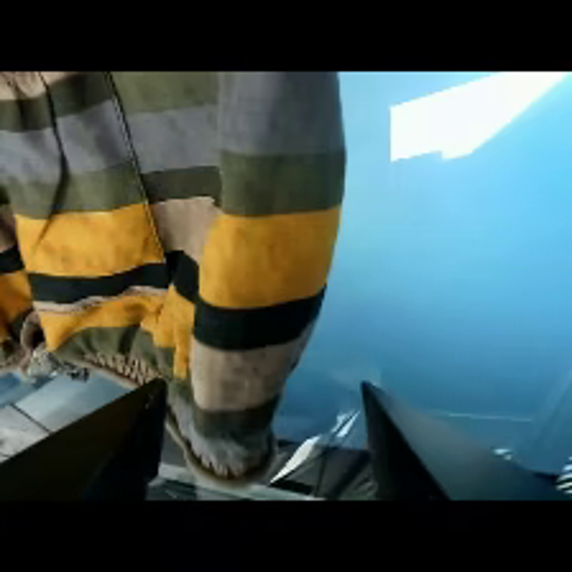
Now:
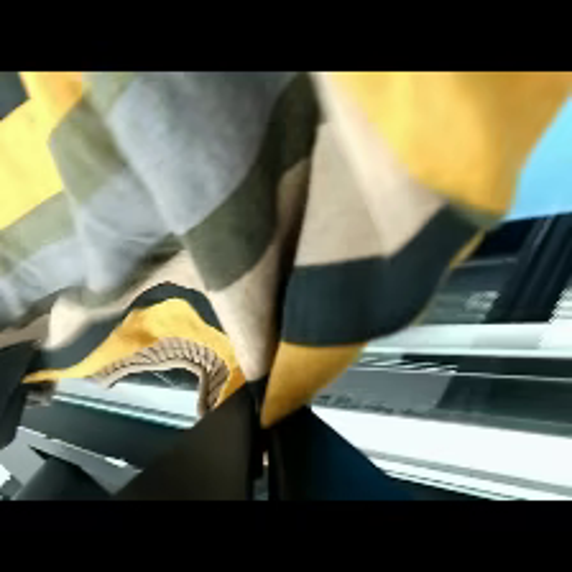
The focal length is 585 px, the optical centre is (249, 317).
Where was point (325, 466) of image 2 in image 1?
on the gripper
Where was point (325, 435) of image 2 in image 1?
on the gripper
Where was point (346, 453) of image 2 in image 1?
on the gripper
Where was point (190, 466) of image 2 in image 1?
on the gripper
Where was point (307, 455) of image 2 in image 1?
on the gripper
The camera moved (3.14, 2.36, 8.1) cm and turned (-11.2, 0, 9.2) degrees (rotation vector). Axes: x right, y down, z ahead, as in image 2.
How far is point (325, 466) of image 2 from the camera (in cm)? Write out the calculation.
In image 1: it moves with the camera, so can't triangulate
Estimated depth ~ 10.9 cm
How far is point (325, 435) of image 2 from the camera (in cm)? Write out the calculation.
In image 1: it moves with the camera, so can't triangulate
Estimated depth ~ 12.3 cm
